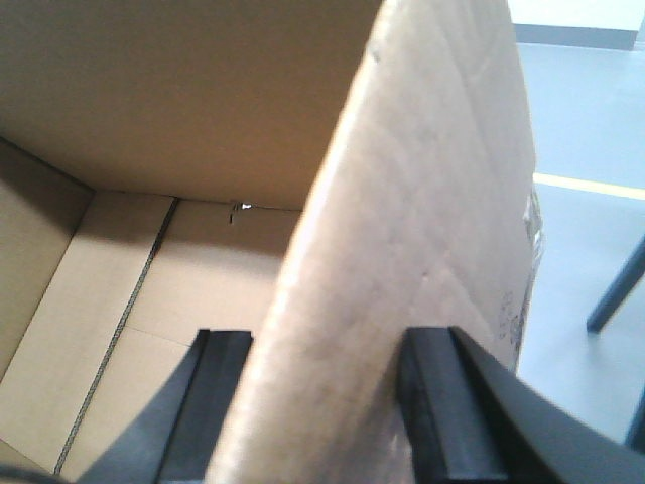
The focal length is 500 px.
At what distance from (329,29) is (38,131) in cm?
28.5

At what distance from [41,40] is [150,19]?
80 millimetres

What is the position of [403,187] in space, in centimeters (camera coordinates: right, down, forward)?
(1.7, -0.7, 9.9)

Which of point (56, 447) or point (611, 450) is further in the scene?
point (56, 447)

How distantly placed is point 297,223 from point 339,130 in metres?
0.287

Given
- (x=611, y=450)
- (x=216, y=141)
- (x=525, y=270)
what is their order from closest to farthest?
(x=611, y=450), (x=525, y=270), (x=216, y=141)

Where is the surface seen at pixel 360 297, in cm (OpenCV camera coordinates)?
(0.7, 1.3, 8.9)

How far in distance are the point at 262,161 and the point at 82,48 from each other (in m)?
0.116

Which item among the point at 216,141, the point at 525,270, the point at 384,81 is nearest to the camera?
the point at 384,81

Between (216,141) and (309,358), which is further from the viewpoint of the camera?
(216,141)

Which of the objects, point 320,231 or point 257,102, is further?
point 257,102

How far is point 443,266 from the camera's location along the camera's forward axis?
5.03 inches

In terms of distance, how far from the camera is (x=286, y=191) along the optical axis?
1.124 ft

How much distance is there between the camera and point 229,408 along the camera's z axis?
0.078m

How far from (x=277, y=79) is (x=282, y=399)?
172 millimetres

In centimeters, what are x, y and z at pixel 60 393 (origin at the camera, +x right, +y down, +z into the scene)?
(-19.4, 12.8, 37.2)

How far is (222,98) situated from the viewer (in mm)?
258

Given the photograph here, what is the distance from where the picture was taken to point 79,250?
43.5 cm

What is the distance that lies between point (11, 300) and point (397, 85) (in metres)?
0.407

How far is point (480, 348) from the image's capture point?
0.314 feet

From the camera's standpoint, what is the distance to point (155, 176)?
38.3cm

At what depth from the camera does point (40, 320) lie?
0.414 meters

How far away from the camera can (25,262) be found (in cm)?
40.6
